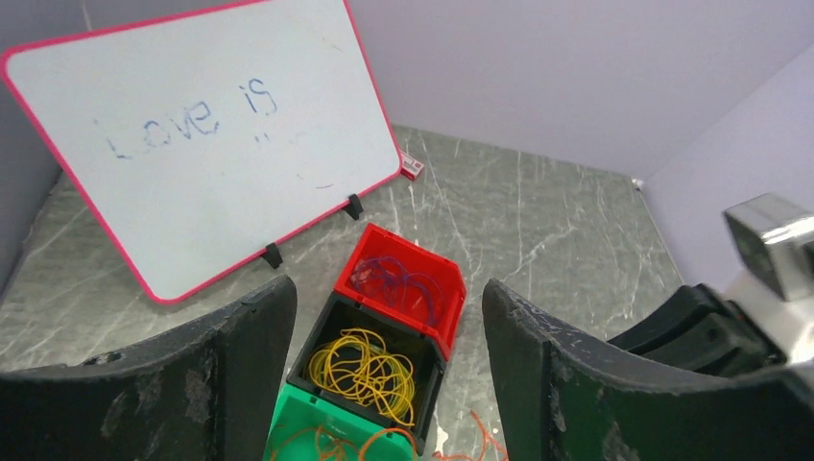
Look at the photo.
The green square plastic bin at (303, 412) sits 0.448 metres from the camera.
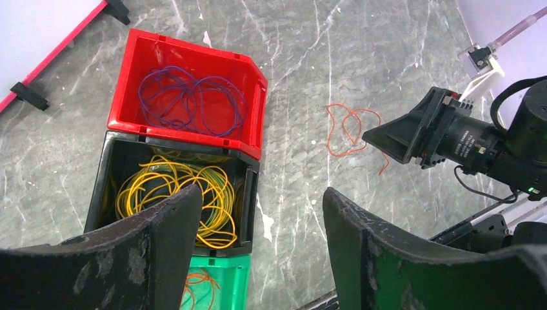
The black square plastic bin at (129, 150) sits 0.307 metres from the camera.
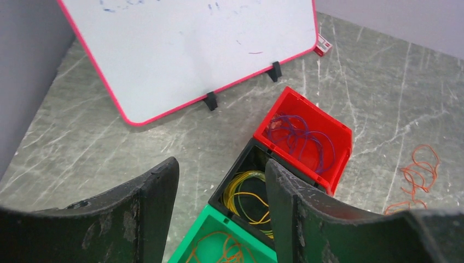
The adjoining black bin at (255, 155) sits 0.394 metres from the camera.
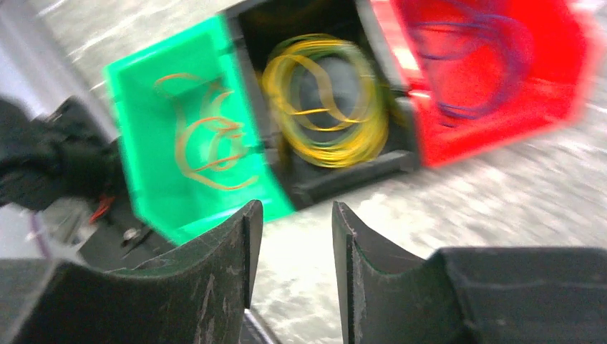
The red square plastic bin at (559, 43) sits 0.221 metres from the camera.
